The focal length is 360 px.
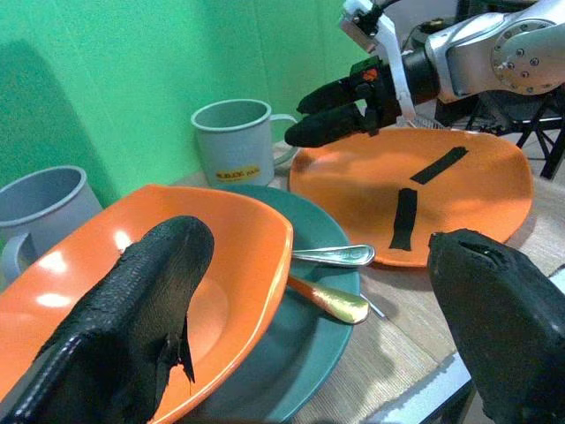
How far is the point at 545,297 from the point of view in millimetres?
64

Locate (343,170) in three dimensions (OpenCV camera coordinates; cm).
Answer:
(6.4, -4.5, 39.5)

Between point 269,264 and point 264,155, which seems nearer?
point 269,264

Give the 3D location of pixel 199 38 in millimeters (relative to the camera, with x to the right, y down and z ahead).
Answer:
(-92, -184, 379)

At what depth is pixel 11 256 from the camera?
26.1 cm

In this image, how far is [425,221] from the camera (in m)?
0.317

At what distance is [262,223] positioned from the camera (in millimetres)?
253

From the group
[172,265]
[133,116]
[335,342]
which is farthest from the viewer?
[133,116]

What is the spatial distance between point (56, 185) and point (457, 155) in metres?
0.408

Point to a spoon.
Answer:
(333, 254)

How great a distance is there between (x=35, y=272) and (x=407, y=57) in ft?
1.034

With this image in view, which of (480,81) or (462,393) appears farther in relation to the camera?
(480,81)

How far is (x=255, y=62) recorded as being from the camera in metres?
0.424

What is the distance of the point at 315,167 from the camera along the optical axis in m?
0.401

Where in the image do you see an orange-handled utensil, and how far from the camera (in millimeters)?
[324, 299], 228 millimeters

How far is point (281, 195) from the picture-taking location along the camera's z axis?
0.324 m

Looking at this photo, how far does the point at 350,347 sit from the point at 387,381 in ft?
0.099

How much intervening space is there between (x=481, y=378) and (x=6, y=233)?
12.69 inches

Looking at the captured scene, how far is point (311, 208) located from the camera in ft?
0.989
